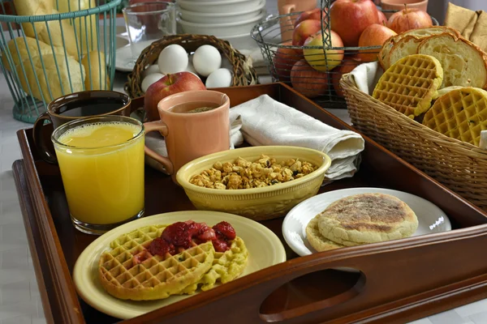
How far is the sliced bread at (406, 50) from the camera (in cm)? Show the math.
Endpoints: (388, 56), (421, 39)
Actual span ~ 7.4 cm
Span in pixels = sqrt((421 - 388)**2 + (56 - 39)**2) = 37 px
Focal length ~ 570 px
Depth = focal length * actual span / span in pixels = 570 * 7.4 / 37 = 114.0 cm
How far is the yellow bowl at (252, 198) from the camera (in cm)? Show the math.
Endpoints: (175, 178), (324, 178)
Actual span ~ 21.1 cm
Span in pixels = 324 - 175 = 149 px
Depth = focal length * actual span / span in pixels = 570 * 21.1 / 149 = 80.7 cm
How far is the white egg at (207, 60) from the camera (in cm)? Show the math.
Endpoints: (206, 44), (206, 77)
Actual span ~ 8.0 cm
Span in pixels = 77 - 44 = 33 px
Depth = focal length * actual span / span in pixels = 570 * 8.0 / 33 = 138.2 cm
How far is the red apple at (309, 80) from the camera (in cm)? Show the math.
Endpoints: (291, 68), (327, 91)
Actual span ~ 10.2 cm
Span in pixels = sqrt((327 - 291)**2 + (91 - 68)**2) = 43 px
Depth = focal length * actual span / span in pixels = 570 * 10.2 / 43 = 135.2 cm
